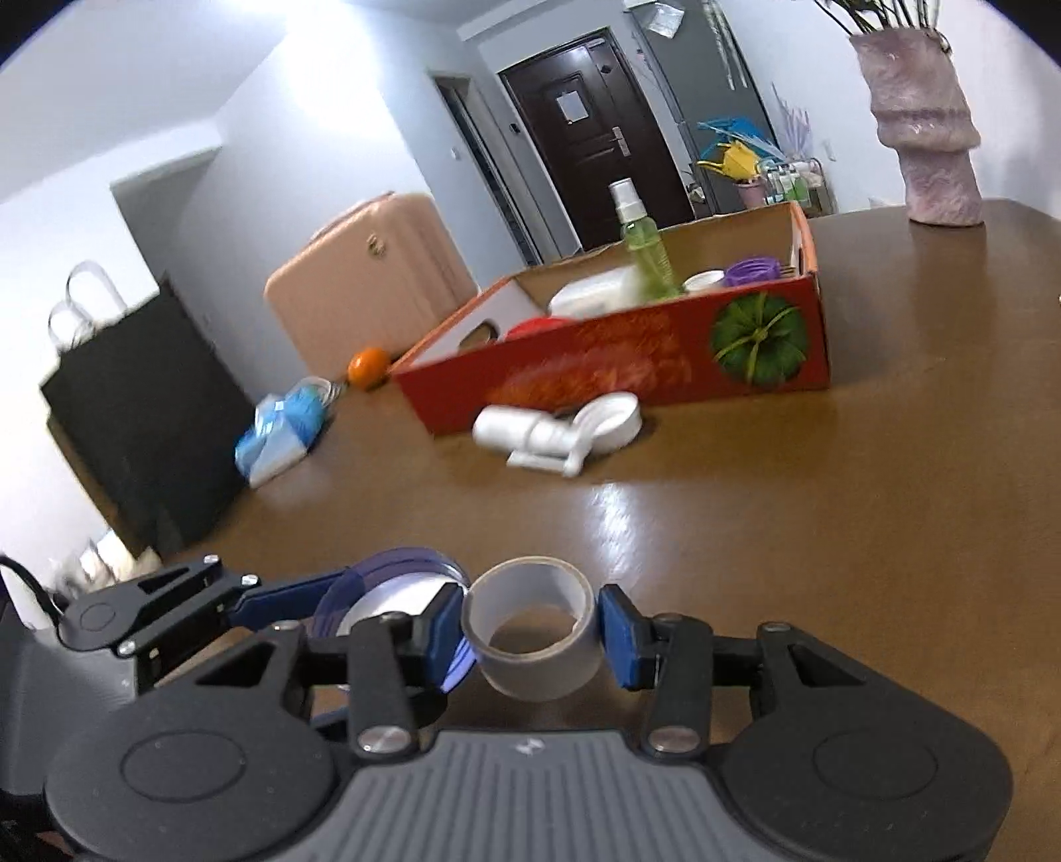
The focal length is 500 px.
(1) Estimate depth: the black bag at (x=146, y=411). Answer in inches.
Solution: Approximately 19.7 inches.
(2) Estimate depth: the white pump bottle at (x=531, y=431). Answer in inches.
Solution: Approximately 11.9 inches.
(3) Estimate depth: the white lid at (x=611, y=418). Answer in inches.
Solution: Approximately 11.4 inches.
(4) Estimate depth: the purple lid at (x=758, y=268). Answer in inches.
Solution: Approximately 15.3 inches.
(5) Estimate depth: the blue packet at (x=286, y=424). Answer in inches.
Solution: Approximately 21.8 inches.
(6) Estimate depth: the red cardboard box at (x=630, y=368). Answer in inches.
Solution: Approximately 11.5 inches.
